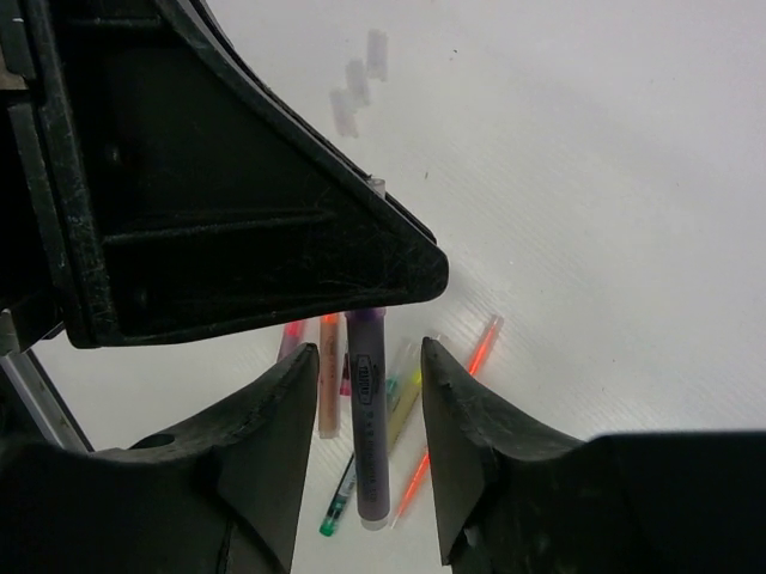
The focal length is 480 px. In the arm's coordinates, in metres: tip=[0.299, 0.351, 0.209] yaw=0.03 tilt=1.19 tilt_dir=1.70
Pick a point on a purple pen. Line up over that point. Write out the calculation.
Purple pen: at (363, 323)
Going straight down, the gripper lands at: (368, 351)
Offset right in the picture ≈ 0.005 m
Offset up in the picture ≈ 0.005 m
Picture right, in the arm's axes = (cos(yaw), sin(yaw)) = (cos(0.03), sin(0.03)) = (1.000, 0.030)
Picture up, in the arm's axes = (-sin(yaw), cos(yaw)) = (-0.030, 1.000)
Move = offset right * picture right + offset up * picture up = 0.005 * (1.000, 0.030) + 0.005 * (-0.030, 1.000) = (0.005, 0.005) m
Goal = tip + move = (0.299, 0.351) + (0.005, 0.005) = (0.304, 0.356) m
Length of the move = sqrt(0.005^2 + 0.005^2) = 0.007 m
Lined up to begin with (within 0.02 m)? 0.007 < 0.02, so yes
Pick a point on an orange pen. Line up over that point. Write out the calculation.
Orange pen: at (480, 355)
Going straight down, the gripper lands at: (368, 351)
Offset right in the picture ≈ 0.026 m
Offset up in the picture ≈ 0.025 m
Picture right, in the arm's axes = (cos(yaw), sin(yaw)) = (cos(0.03), sin(0.03)) = (1.000, 0.030)
Picture up, in the arm's axes = (-sin(yaw), cos(yaw)) = (-0.030, 1.000)
Move = offset right * picture right + offset up * picture up = 0.026 * (1.000, 0.030) + 0.025 * (-0.030, 1.000) = (0.025, 0.026) m
Goal = tip + move = (0.299, 0.351) + (0.025, 0.026) = (0.324, 0.377) m
Length of the move = sqrt(0.025^2 + 0.026^2) = 0.036 m
Lined up to begin with (within 0.02 m)? 0.036 >= 0.02, so no
